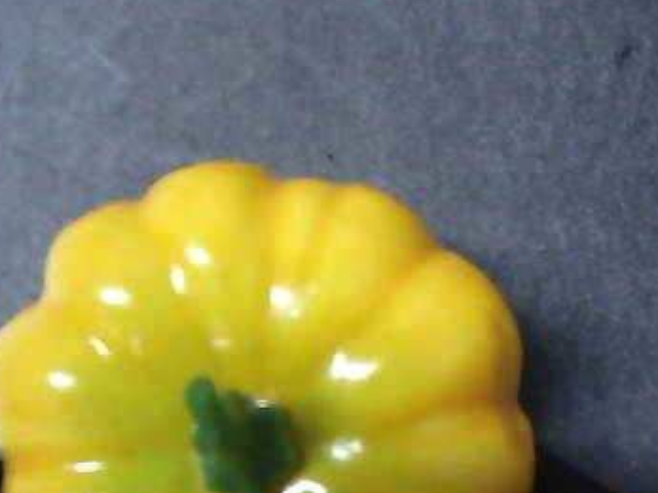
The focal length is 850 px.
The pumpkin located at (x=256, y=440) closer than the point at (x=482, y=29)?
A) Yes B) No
A) Yes
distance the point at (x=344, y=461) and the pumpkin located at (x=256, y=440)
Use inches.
0.4 in
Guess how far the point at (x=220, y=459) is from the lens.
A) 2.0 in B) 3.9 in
B) 3.9 in
